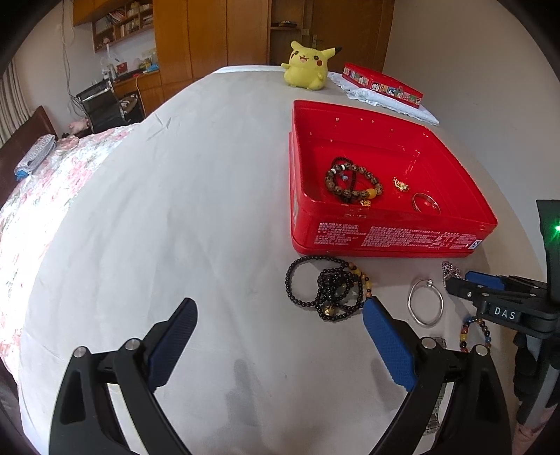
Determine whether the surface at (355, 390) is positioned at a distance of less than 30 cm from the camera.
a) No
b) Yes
b)
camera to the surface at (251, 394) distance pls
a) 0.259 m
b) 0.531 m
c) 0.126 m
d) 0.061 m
c)
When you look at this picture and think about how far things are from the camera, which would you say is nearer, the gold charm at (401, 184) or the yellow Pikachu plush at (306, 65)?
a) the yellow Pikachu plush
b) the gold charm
b)
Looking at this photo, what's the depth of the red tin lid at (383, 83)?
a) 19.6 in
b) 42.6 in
a)
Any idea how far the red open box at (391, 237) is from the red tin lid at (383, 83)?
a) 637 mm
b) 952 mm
a)
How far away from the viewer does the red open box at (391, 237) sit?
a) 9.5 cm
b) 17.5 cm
b)
